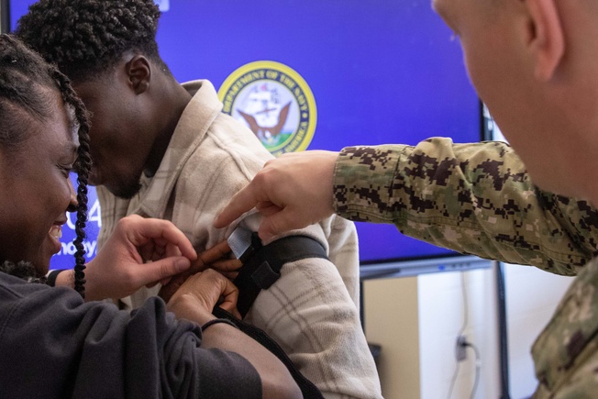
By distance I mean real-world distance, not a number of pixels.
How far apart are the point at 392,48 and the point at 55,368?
1988mm

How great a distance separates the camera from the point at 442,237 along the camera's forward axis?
47.7 inches

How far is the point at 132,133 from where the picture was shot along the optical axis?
56.9 inches

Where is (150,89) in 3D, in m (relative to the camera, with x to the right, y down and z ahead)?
(-0.26, -0.20, 1.46)

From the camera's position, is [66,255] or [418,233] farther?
[66,255]

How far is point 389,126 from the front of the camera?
2.69 m

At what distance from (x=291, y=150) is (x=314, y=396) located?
153 cm

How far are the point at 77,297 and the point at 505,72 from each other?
0.59 meters

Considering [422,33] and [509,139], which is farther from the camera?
[422,33]

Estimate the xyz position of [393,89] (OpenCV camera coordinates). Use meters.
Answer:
(0.31, -0.36, 2.70)

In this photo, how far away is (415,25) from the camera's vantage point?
2.71 m

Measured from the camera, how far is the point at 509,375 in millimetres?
4205

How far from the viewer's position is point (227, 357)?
3.36 feet

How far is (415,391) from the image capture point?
3.91m

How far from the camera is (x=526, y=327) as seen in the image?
4359 mm

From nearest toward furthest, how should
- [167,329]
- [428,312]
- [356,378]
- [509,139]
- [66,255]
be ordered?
[509,139] → [167,329] → [356,378] → [66,255] → [428,312]

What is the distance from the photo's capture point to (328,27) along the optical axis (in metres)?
2.63

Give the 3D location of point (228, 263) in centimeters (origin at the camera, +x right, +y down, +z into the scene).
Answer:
(-11, 10, 129)

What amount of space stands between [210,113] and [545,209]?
0.61 m

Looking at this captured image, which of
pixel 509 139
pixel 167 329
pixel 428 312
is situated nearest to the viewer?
pixel 509 139

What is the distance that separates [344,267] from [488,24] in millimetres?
846

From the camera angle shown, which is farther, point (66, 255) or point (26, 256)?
point (66, 255)

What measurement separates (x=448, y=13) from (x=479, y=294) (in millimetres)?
3563
